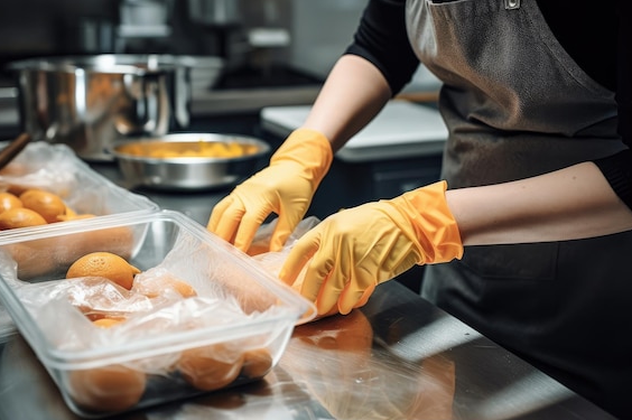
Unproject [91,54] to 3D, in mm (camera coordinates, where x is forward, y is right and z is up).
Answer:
(3125, -888, 615)

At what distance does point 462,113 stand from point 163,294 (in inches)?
31.3

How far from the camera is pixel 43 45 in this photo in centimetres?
310

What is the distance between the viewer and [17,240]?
43.2 inches

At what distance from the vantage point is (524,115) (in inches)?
53.3

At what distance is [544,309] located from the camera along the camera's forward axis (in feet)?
4.81

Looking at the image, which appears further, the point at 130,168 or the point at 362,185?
the point at 362,185

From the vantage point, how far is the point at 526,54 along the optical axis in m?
1.28

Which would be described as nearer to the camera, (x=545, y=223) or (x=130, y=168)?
(x=545, y=223)

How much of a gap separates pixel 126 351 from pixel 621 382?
0.99 meters

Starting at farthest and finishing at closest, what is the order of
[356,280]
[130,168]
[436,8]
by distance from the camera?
[130,168] > [436,8] > [356,280]

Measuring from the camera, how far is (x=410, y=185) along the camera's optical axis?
238cm

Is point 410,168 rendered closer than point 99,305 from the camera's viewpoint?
No

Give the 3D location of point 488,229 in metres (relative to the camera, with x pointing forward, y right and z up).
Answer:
(1.13, 0.24, -0.03)

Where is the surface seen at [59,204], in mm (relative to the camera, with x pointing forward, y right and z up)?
(1335, -433, 9)

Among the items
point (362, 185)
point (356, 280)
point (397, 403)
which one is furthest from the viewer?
point (362, 185)

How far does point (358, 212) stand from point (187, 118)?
1.10 m

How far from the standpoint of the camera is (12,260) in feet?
3.52

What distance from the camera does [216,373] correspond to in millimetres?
875

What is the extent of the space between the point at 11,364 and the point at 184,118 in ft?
3.97

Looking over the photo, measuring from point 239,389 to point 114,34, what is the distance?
2.54 m

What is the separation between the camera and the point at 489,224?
112 centimetres

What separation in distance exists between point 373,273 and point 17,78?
1.26 meters
